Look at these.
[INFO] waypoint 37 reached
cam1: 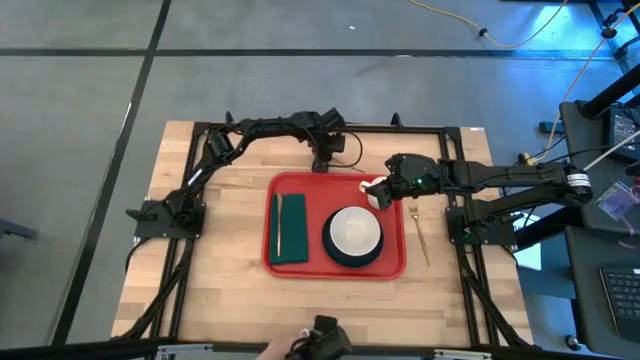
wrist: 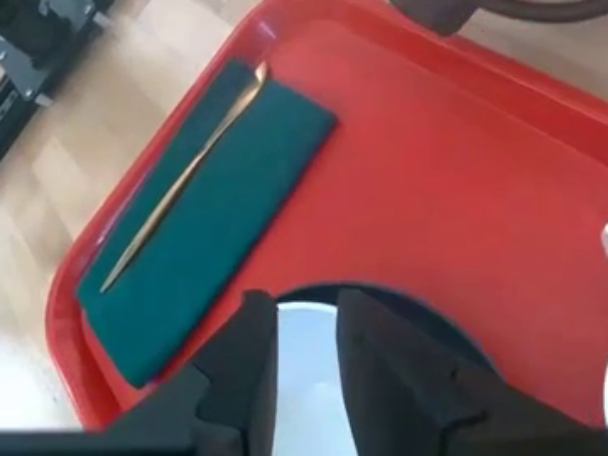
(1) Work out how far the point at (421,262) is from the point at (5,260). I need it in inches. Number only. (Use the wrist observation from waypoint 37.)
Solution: 16.7
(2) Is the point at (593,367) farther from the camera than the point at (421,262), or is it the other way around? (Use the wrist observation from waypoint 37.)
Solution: point at (421,262)
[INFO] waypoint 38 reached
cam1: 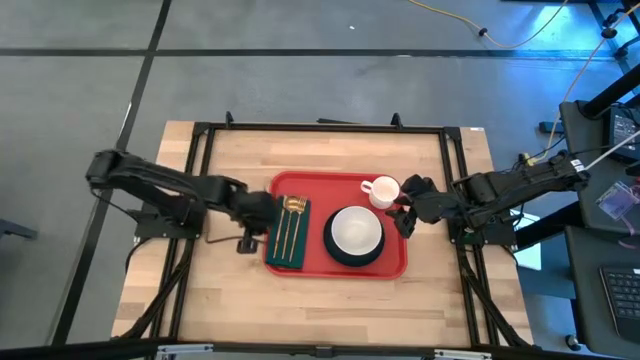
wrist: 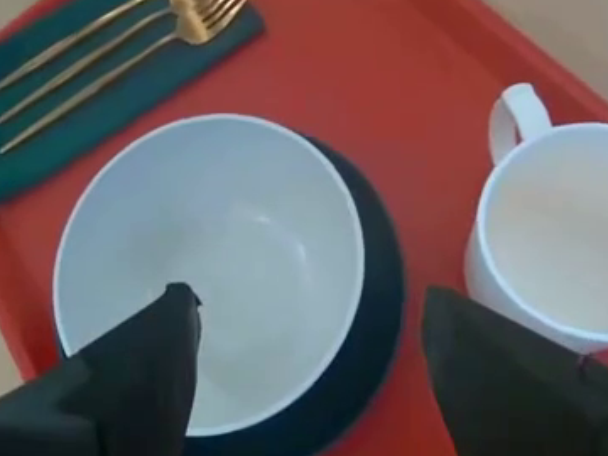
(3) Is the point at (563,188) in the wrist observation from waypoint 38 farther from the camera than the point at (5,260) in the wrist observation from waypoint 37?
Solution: Nope.
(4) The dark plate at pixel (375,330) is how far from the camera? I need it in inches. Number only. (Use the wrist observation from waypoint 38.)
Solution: 10.3
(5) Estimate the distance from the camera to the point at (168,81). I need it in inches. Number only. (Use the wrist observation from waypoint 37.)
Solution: 19.0
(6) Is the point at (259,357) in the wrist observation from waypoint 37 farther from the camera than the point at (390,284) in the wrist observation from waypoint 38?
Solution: Nope.
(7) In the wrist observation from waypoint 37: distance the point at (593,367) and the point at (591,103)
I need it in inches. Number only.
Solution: 5.0
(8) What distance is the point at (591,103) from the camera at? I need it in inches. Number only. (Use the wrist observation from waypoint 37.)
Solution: 10.9
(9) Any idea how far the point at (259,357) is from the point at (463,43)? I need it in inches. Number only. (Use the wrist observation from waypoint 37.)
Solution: 11.6
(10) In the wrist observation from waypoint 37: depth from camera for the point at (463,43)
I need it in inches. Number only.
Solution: 12.7
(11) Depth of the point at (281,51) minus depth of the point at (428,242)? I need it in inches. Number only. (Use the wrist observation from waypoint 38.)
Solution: 2.4
